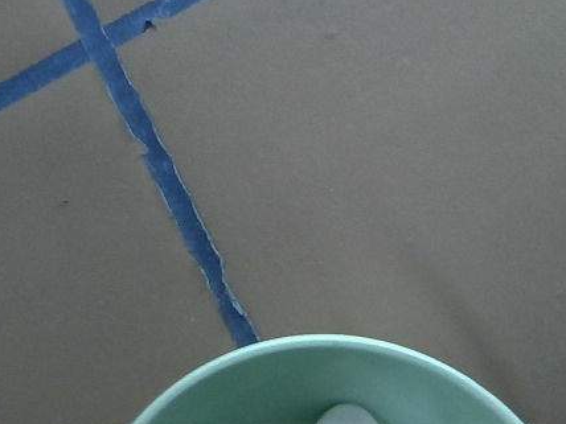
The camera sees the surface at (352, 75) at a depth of 22.5 centimetres.
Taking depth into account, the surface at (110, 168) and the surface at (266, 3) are 8.6 centimetres apart.
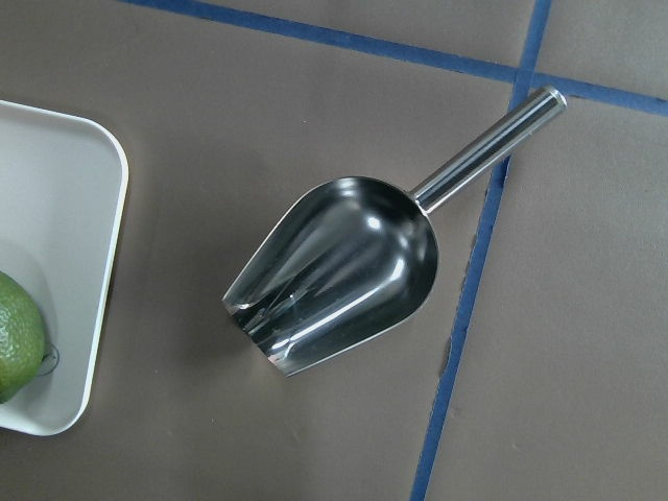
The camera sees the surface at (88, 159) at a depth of 32.7 centimetres.
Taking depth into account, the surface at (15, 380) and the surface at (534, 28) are 40.0 centimetres apart.
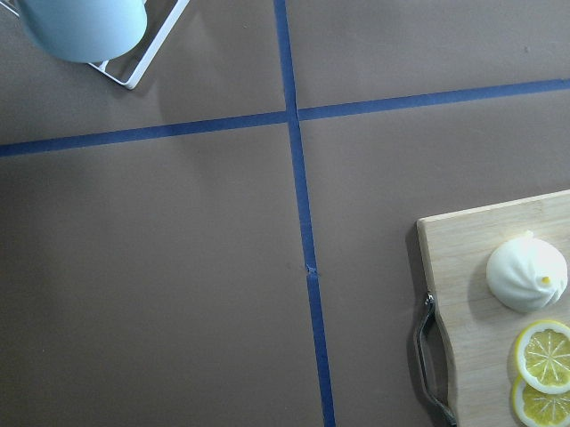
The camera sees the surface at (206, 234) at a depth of 35.3 centimetres.
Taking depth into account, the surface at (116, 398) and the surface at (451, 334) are 28.7 centimetres apart.
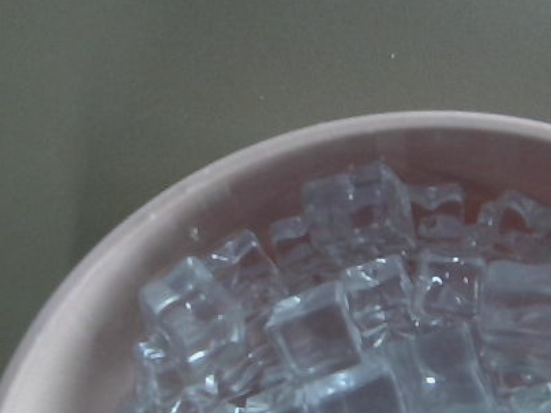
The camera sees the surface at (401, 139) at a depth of 14.0 centimetres.
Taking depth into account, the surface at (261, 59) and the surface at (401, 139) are 10.6 centimetres apart.
